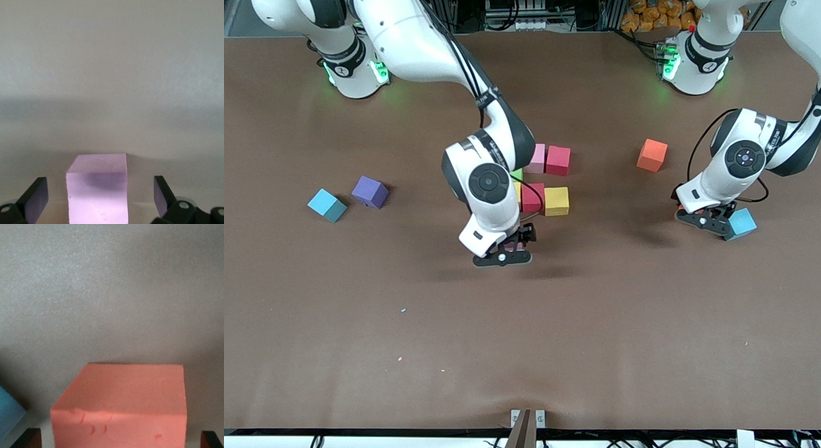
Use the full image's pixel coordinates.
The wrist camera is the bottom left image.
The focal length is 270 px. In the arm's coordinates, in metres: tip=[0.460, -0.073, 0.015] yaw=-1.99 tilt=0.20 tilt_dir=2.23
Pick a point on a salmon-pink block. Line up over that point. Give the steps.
Salmon-pink block: at (118, 437)
Where the gripper would land: (121, 444)
Gap right in the image ≈ 0.005 m
Gap up in the image ≈ 0.030 m
Image right, in the arm's axes = (cos(yaw), sin(yaw)) = (cos(-1.99), sin(-1.99)) = (-0.407, -0.913)
Image up, in the arm's axes = (-sin(yaw), cos(yaw)) = (0.913, -0.407)
Move = gap right × image right + gap up × image up = 0.005 × (-0.407, -0.913) + 0.030 × (0.913, -0.407) = (0.025, -0.017) m
New position = tip + move = (0.460, -0.073) + (0.025, -0.017) = (0.485, -0.090) m
Length of the move = √(0.025² + (-0.017)²) = 0.030 m
Lined up before the move (within 0.02 m)? 0.030 ≥ 0.02, so no
